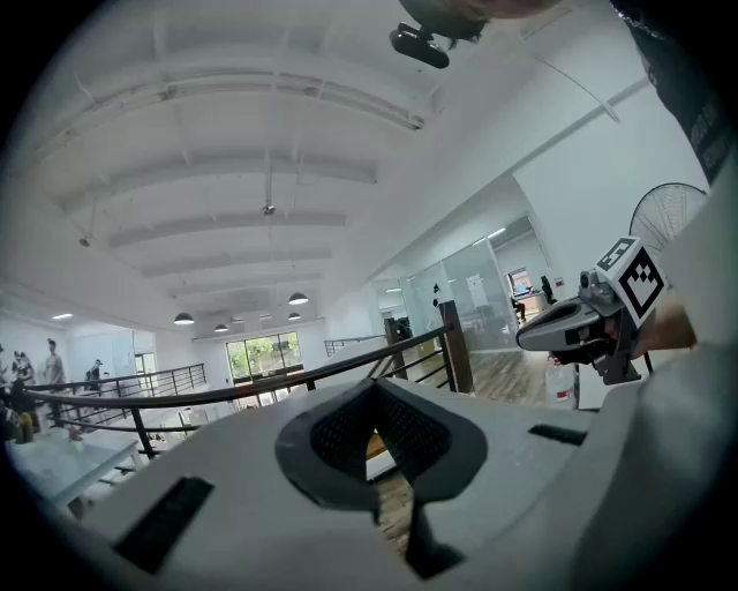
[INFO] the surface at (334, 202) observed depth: 3435 millimetres
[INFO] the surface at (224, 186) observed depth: 2119 millimetres
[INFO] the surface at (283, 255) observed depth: 4735 millimetres
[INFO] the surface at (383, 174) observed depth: 2716 millimetres
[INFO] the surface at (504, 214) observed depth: 2657 millimetres
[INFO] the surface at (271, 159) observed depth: 2019 millimetres
